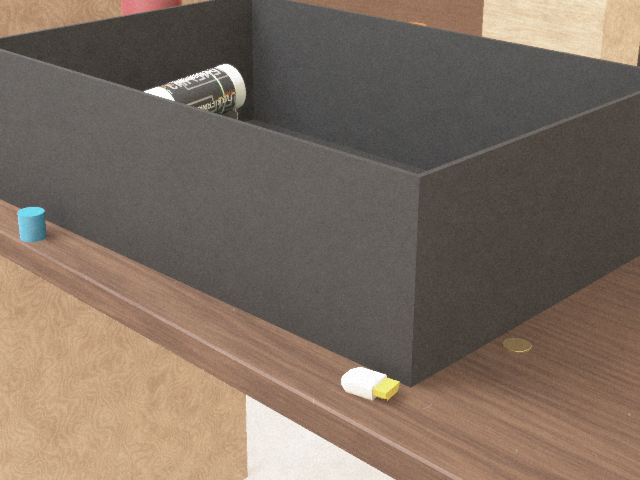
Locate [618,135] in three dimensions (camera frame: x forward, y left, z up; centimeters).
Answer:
(98.3, -26.4, 9.2)

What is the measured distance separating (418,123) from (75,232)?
41.7cm

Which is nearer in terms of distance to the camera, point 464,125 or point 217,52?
point 464,125

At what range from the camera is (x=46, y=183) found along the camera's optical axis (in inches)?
44.85

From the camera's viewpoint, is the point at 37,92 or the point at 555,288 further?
the point at 37,92

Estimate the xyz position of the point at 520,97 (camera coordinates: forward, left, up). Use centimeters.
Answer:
(118.2, -21.3, 15.1)

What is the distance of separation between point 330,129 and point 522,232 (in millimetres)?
527

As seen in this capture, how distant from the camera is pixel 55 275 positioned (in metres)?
1.073

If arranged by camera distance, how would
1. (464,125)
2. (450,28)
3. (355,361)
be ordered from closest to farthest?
(355,361) < (464,125) < (450,28)

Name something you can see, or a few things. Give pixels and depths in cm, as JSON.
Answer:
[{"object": "plug", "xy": [369, 384], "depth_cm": 82.8}]

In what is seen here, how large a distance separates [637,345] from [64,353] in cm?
100.9

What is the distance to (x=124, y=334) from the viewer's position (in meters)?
1.756

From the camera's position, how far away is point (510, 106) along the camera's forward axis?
1194 millimetres

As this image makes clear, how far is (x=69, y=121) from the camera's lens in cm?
107.7

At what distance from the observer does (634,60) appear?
3201mm

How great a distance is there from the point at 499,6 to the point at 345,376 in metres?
2.598

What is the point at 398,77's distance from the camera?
129.2 centimetres

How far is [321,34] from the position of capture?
1359 millimetres
